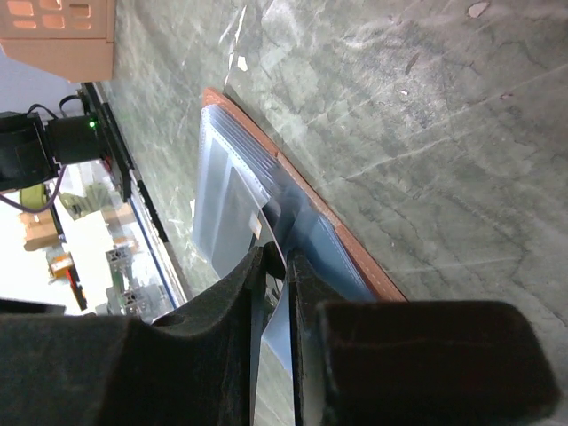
Depth-wise, how much farther is the point at (264, 171) than the point at (380, 131) in meters? Just the number.
Answer:
0.043
What is the depth value of the point at (439, 199) in meters? Just the number.
Answer:
0.094
Which one is farther, camera-wise: the point at (215, 406) or the point at (81, 62)?
Answer:
point at (81, 62)
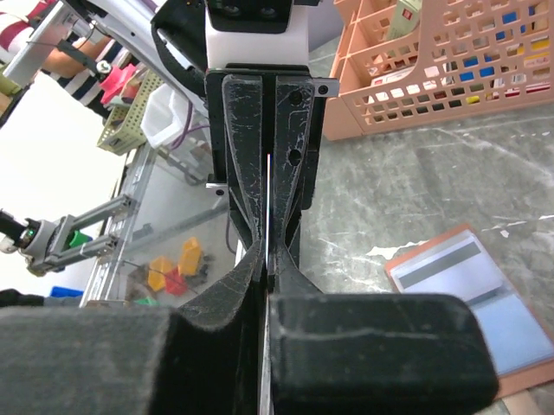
Depth-wise, how much farther is the point at (399, 189) than the point at (304, 80) in meters? Just the number.
Answer:
0.268
What is the depth value of the point at (387, 141) in meters? Just the number.
Answer:
0.503
Which one is farther, camera-wise: the point at (254, 88) or the point at (187, 329)?
Answer:
point at (254, 88)
